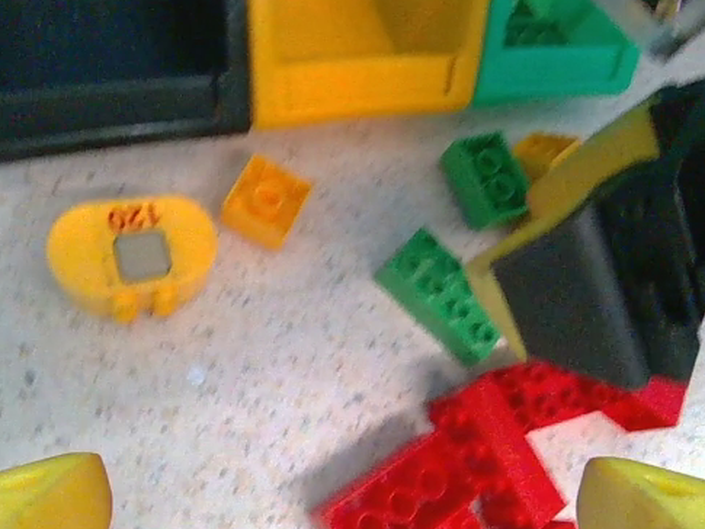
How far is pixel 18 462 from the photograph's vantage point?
20.3cm

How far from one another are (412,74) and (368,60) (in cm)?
2.5

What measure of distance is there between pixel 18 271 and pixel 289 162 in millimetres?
134

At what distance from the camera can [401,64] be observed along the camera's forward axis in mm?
277

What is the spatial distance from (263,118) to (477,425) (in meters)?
0.162

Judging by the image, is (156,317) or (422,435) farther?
(422,435)

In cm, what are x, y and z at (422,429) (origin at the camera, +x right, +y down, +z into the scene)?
(3.2, 7.7, 26.2)

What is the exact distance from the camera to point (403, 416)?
0.261 m

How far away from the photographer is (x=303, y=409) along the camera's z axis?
0.246 meters

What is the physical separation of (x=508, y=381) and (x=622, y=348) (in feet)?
0.339

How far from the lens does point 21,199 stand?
0.237 m

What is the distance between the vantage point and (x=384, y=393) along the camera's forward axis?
26.2cm

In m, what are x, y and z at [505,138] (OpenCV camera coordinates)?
(0.092, -0.076, 0.347)

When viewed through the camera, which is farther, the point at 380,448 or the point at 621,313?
the point at 380,448

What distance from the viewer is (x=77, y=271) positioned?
0.672 ft

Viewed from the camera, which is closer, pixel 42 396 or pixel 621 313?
pixel 621 313

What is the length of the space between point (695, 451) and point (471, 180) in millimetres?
193

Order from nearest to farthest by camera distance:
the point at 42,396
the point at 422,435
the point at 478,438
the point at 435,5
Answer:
1. the point at 42,396
2. the point at 478,438
3. the point at 422,435
4. the point at 435,5

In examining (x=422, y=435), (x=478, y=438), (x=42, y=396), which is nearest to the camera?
(x=42, y=396)

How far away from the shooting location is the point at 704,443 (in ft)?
1.031

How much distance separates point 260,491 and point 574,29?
334 mm

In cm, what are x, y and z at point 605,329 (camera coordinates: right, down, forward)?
(7.2, 1.9, 16.3)

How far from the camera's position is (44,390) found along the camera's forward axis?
215 mm
